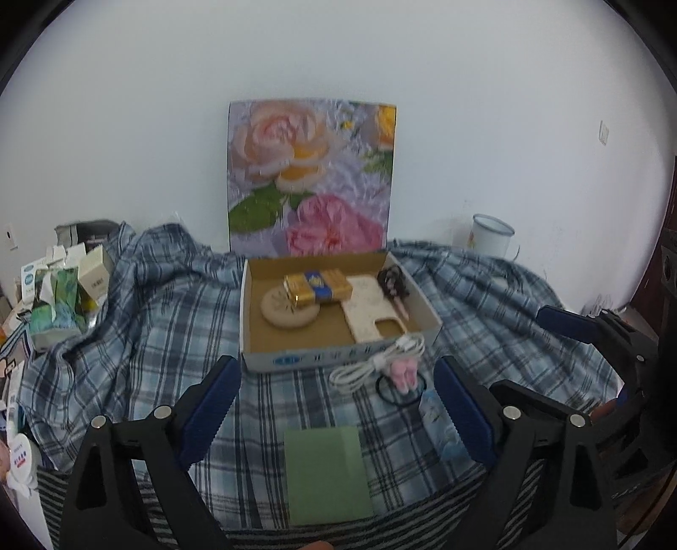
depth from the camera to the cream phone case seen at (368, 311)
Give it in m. About 0.351 m.
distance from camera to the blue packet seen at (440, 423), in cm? About 21.8 cm.
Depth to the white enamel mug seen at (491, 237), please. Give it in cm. About 46.5 cm.
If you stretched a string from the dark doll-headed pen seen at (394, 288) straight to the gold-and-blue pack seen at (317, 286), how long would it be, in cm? About 12.3 cm.
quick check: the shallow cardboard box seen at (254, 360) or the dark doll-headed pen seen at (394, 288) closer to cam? The shallow cardboard box.
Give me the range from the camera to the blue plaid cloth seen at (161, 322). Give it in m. About 0.287 m.
